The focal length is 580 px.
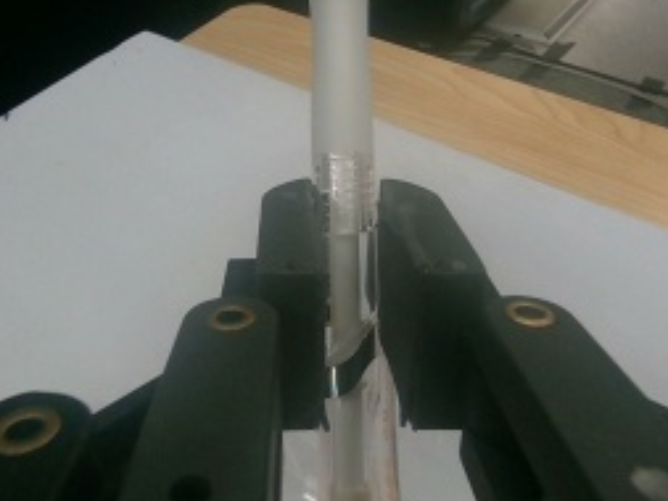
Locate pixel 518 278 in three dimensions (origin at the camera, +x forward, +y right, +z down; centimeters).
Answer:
(25.8, 8.1, 1.2)

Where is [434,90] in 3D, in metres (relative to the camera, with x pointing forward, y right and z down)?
(0.388, 0.067, -0.108)

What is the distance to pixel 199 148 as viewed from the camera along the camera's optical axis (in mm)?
333

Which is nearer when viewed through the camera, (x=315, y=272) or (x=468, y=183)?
(x=315, y=272)

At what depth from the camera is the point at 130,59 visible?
0.405 metres

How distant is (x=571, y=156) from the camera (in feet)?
1.104

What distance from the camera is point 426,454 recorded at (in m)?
0.208

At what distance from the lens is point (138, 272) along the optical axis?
275 mm

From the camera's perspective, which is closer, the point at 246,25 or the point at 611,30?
the point at 246,25

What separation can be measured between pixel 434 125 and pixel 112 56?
23.9 cm

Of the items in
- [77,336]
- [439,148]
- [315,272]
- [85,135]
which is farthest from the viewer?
[85,135]

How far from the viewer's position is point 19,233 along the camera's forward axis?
0.299 metres

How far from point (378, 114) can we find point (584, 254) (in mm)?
166

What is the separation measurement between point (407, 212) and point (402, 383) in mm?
27

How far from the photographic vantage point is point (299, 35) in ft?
1.458

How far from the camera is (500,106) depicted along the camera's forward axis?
37.1 centimetres

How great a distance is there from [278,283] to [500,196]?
23.3 centimetres

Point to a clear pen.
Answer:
(339,114)
